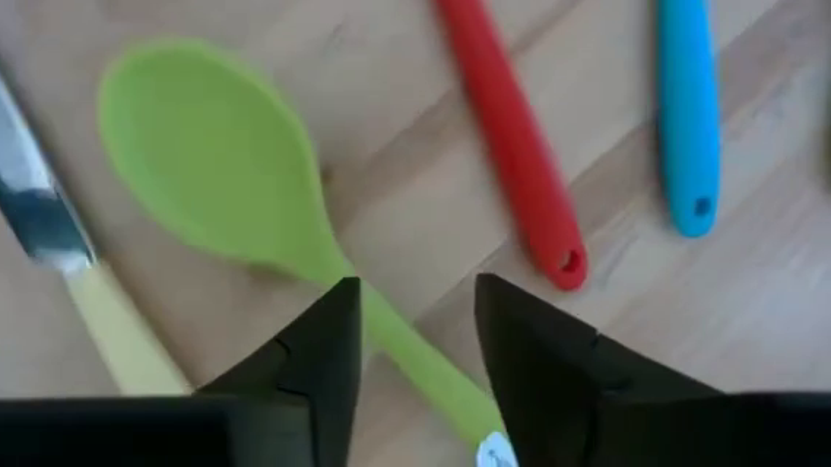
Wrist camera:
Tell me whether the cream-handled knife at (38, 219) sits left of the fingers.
Yes

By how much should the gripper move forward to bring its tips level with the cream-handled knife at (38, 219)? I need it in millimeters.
About 23 millimeters along the axis.

